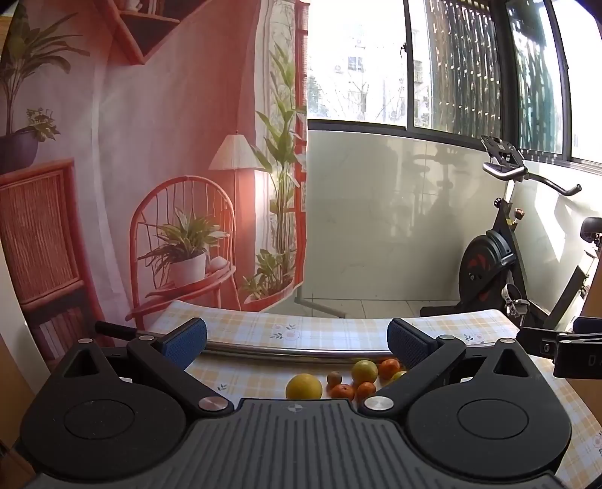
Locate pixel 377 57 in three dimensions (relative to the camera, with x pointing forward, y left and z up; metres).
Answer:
(1.302, -0.483, 1.155)

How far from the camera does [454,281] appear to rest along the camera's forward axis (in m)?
1.607

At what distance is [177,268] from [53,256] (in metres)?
0.392

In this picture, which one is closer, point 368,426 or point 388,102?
point 368,426

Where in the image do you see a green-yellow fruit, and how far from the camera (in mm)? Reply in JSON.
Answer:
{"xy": [364, 371], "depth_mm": 435}

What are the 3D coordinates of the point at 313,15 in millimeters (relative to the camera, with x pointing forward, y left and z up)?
(1226, -106, 1430)

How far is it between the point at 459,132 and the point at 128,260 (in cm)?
187.5

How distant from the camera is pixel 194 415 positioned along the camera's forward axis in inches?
2.30

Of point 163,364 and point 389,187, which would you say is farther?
point 389,187

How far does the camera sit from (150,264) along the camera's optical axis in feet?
2.348

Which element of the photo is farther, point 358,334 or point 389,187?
point 389,187

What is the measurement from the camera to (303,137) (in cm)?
123.5

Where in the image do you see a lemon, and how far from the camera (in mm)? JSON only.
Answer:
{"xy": [303, 386], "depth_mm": 388}

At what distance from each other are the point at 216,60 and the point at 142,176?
1.464 feet

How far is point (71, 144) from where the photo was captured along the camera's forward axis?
44.1cm

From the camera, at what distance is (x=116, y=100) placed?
50.5 centimetres

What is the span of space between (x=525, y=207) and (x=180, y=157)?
1630 millimetres

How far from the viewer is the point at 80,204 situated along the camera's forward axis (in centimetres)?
50.0

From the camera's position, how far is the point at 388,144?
138.6 centimetres
